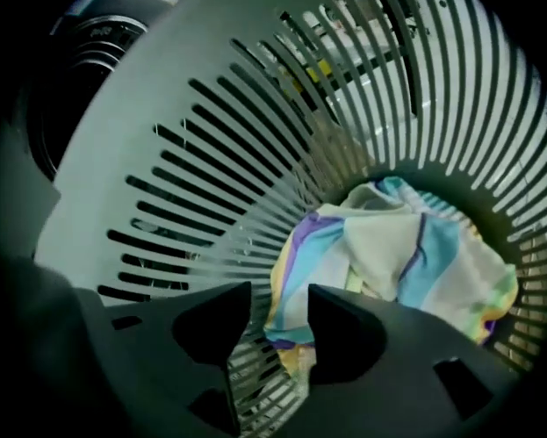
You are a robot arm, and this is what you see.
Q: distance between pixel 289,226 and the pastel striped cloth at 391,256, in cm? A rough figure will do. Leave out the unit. 12
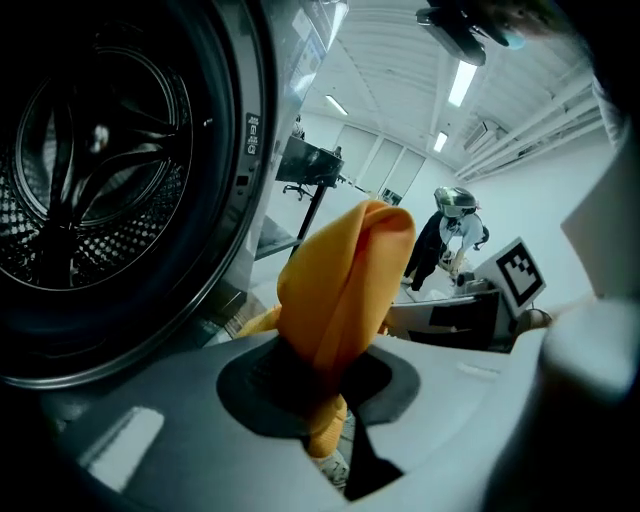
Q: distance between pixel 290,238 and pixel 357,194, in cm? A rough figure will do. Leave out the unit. 234
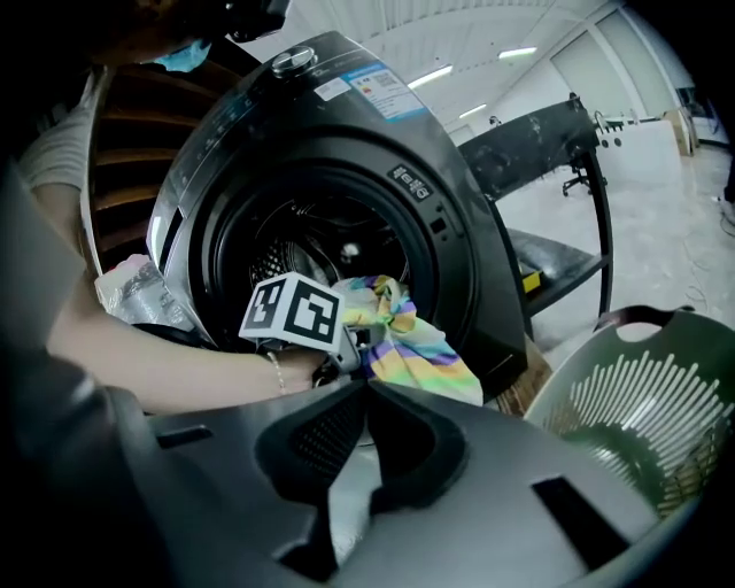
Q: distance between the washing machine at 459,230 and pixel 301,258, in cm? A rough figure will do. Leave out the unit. 60
